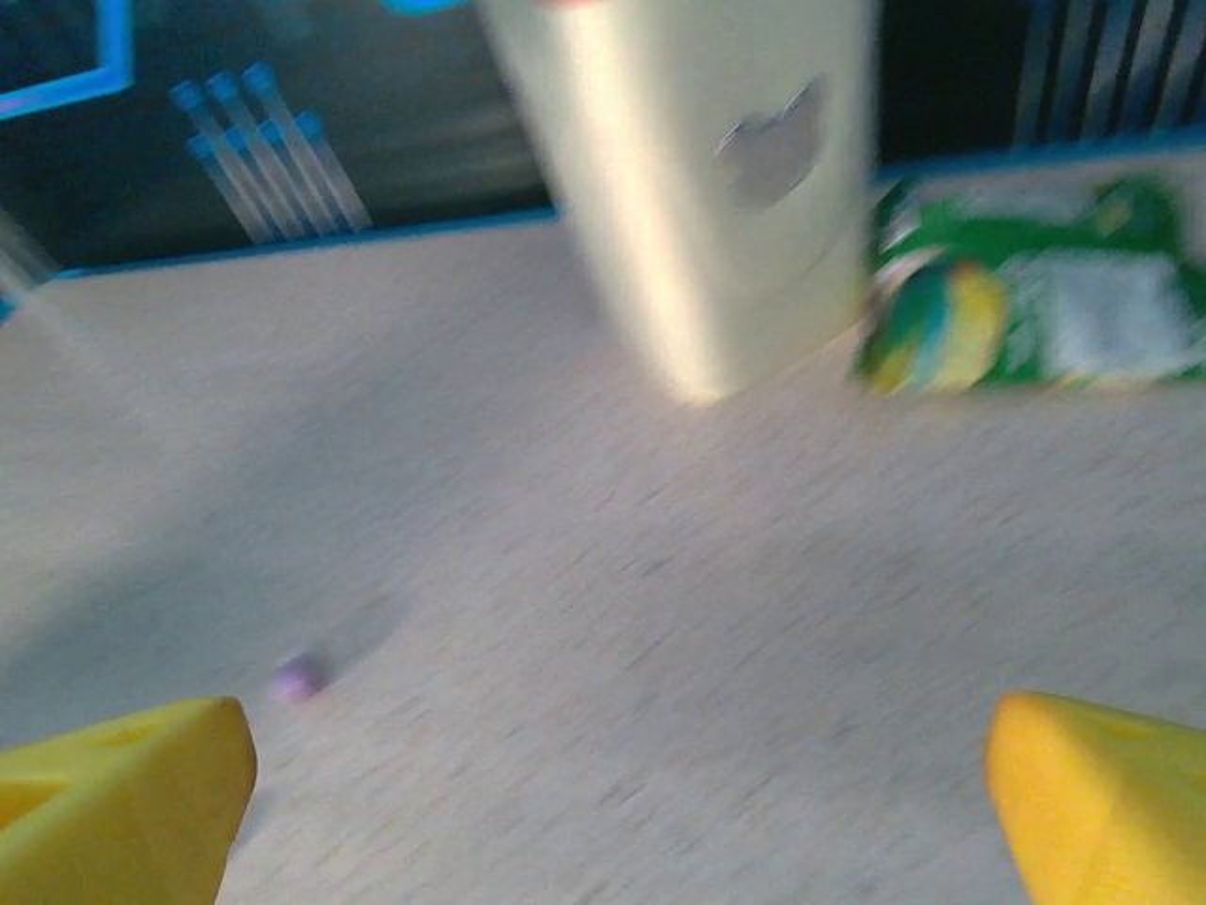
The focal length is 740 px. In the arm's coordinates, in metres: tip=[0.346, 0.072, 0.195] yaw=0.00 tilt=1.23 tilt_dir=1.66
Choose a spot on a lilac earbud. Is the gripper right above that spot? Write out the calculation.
Lilac earbud: pixel (293, 679)
Where the gripper would land: below the image
Offset right in the image: about -0.189 m
Offset up in the image: about 0.114 m
Image right, in the arm's axes = (cos(yaw), sin(yaw)) = (cos(0.00), sin(0.00)) = (1.000, 0.000)
Image up, in the arm's axes = (-sin(yaw), cos(yaw)) = (0.000, 1.000)
Move = offset right * image right + offset up * image up = -0.189 * (1.000, 0.000) + 0.114 * (0.000, 1.000) = (-0.189, 0.114) m
Goal = tip + move = (0.346, 0.072) + (-0.189, 0.114) = (0.157, 0.186) m
Distance to move = sqrt((-0.189)^2 + 0.114^2) = 0.221 m
Lined up (within 0.02 m)? 0.221 >= 0.02, so no
